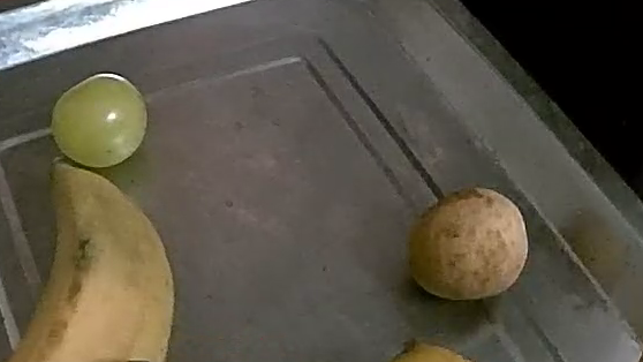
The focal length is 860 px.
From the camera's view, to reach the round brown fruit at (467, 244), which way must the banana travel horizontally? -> Right
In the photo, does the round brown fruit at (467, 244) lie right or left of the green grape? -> Right
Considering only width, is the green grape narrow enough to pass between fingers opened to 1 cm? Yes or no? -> No
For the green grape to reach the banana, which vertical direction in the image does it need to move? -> Down
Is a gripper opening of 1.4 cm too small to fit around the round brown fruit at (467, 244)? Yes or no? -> Yes
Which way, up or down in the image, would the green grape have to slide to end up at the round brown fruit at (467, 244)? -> Down
